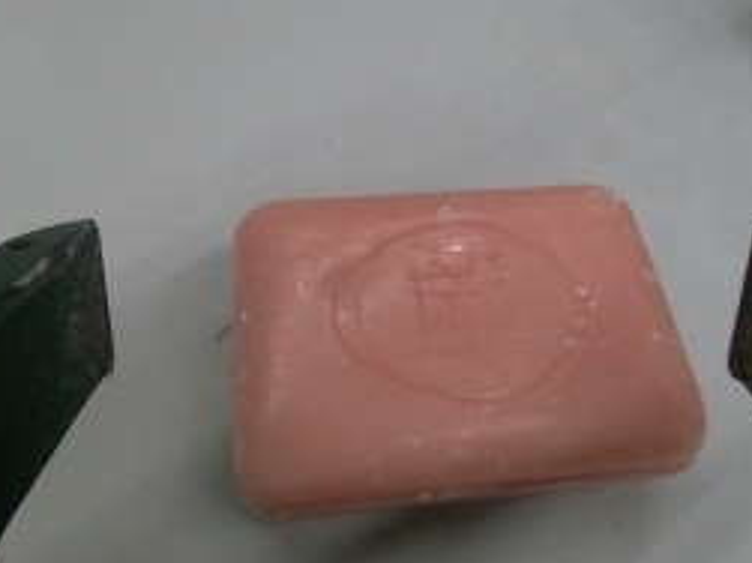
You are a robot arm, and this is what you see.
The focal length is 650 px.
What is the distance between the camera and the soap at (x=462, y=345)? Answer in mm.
The depth of the soap at (x=462, y=345) is 103 millimeters.
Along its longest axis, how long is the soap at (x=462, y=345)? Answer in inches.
The real-world length of the soap at (x=462, y=345) comes to approximately 2.9 inches.
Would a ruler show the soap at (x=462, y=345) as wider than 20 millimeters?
Yes.
